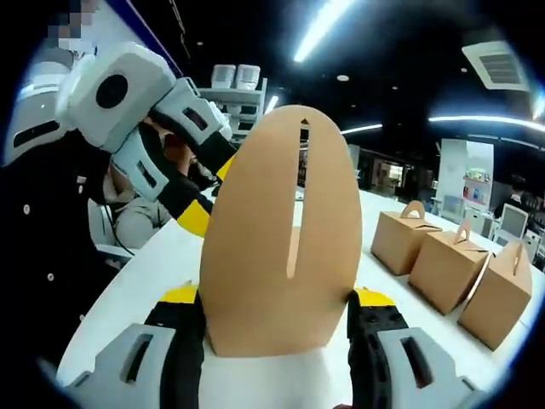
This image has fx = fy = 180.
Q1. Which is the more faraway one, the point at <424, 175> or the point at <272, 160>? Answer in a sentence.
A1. The point at <424, 175> is more distant.

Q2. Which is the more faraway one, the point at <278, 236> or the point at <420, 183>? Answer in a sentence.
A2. The point at <420, 183> is more distant.

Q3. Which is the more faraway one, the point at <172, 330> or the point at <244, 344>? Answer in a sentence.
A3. The point at <244, 344> is more distant.

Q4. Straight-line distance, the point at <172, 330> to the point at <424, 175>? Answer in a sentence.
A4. My estimate is 551.4 centimetres.

